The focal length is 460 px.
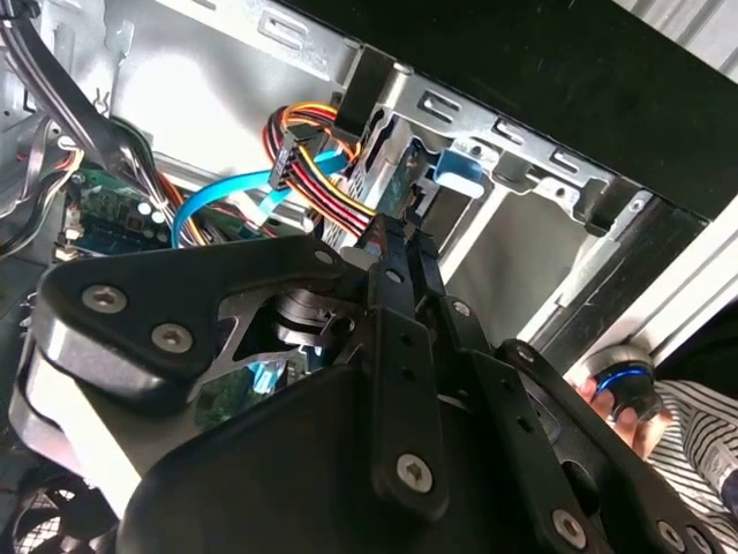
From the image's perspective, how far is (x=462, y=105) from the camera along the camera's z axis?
0.13 meters

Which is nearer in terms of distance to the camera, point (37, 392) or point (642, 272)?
point (37, 392)

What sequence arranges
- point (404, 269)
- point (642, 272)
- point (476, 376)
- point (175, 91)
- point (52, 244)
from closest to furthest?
point (476, 376)
point (404, 269)
point (642, 272)
point (175, 91)
point (52, 244)

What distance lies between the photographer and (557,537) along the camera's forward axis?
0.06 meters

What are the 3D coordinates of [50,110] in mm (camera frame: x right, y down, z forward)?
(-117, -61, 166)

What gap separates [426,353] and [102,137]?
0.16 m

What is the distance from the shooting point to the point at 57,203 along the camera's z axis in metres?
0.30

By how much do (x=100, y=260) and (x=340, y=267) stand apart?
5.4 cm

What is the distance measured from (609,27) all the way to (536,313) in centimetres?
10.4

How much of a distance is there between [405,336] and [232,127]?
0.821 ft

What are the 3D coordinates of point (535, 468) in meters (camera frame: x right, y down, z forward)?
(0.028, 0.032, 0.075)

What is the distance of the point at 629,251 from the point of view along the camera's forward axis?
162 mm

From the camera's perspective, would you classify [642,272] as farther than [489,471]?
Yes

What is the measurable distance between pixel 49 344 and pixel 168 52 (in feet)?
0.84

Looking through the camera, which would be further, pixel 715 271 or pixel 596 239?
pixel 715 271

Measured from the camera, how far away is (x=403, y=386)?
0.08m

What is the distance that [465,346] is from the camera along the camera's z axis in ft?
0.36

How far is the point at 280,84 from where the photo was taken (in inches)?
11.22

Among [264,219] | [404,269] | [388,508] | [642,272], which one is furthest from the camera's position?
[264,219]

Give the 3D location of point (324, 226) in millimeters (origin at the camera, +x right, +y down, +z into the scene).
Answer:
(-22, -25, 238)

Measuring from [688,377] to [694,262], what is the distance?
40.9 centimetres

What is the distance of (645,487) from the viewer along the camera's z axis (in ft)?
0.28

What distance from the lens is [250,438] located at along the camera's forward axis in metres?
0.07
